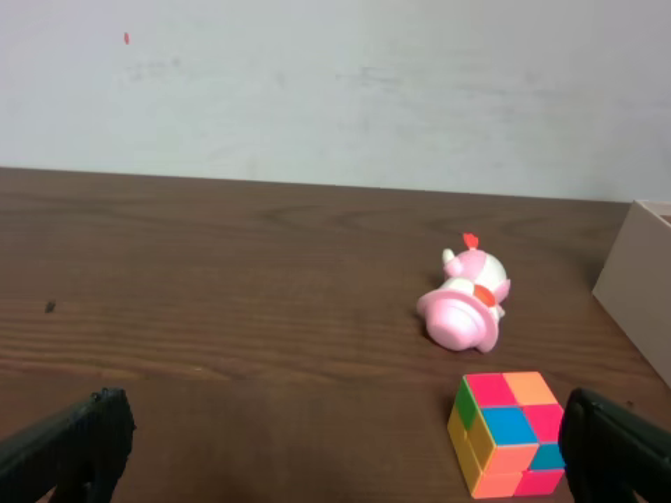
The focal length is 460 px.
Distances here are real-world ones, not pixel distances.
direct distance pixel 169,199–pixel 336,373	0.331 m
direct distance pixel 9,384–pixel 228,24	0.417 m
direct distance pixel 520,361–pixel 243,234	0.297 m
